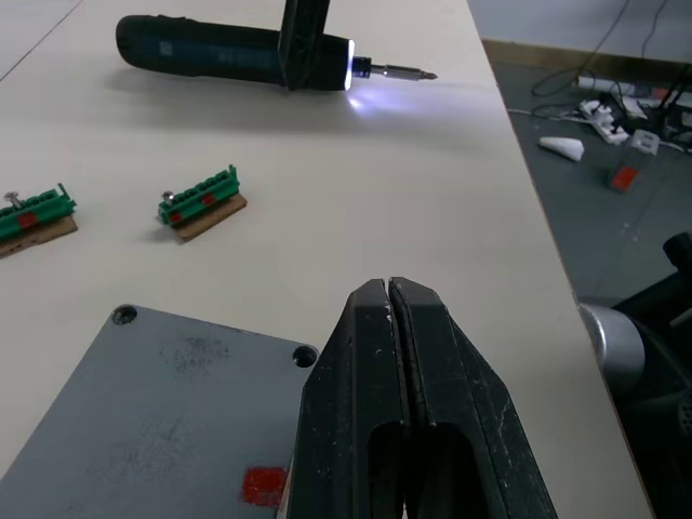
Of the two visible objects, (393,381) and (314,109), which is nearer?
(393,381)

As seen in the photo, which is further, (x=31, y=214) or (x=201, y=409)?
(x=31, y=214)

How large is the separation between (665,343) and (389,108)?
0.936 feet

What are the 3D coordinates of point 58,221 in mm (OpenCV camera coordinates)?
(-157, -20, 232)

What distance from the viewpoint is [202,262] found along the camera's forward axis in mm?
227

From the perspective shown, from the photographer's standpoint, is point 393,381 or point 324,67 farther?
point 324,67

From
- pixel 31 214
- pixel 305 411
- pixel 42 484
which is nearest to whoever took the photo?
pixel 305 411

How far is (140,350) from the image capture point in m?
0.135

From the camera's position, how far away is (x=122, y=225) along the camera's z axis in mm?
238

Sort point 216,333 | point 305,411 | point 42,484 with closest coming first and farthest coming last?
point 305,411, point 42,484, point 216,333

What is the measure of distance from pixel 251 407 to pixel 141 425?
31mm

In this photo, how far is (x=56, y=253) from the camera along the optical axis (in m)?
0.223

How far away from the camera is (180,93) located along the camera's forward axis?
0.320 meters

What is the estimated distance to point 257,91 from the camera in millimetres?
331

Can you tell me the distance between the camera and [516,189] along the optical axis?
0.293 meters

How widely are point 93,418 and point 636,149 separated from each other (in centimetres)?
153.8

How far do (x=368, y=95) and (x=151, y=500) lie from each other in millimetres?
316

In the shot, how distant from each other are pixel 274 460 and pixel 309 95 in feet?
0.939

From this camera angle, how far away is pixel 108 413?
0.401ft

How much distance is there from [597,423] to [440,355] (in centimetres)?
16.9

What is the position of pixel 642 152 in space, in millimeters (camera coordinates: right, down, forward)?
(899, -313, 1259)

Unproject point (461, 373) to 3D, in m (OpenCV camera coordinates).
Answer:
(0.018, 0.018, 0.065)

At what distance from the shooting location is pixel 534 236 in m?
0.265
